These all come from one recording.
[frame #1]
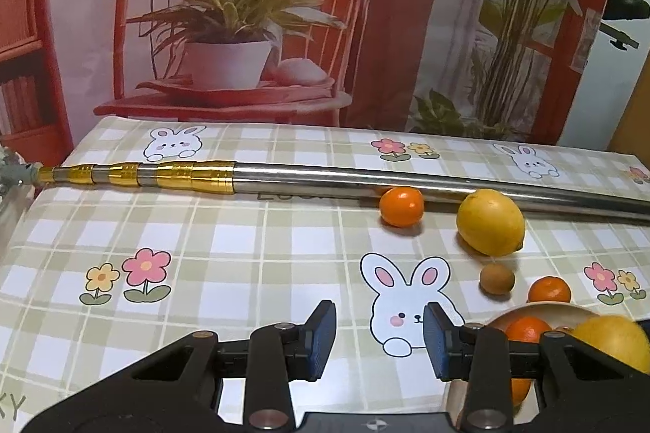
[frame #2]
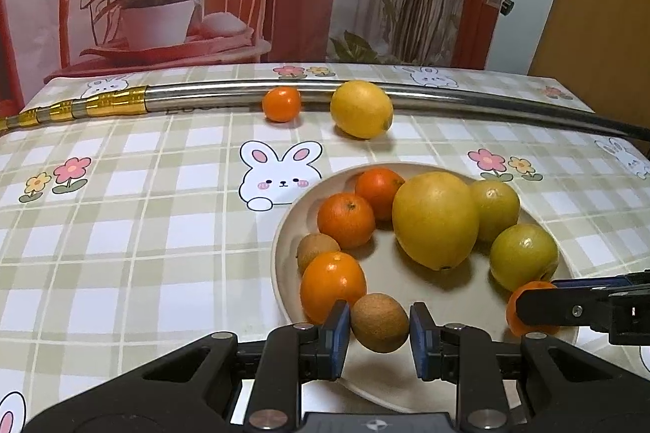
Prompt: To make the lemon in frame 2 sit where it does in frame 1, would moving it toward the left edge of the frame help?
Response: No

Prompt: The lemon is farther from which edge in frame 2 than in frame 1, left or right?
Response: Right

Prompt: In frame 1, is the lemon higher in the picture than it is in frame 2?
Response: No

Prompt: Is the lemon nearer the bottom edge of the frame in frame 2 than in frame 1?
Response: No

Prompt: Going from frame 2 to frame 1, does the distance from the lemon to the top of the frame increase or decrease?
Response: Increase

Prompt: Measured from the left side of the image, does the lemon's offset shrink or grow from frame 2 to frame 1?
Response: Grow

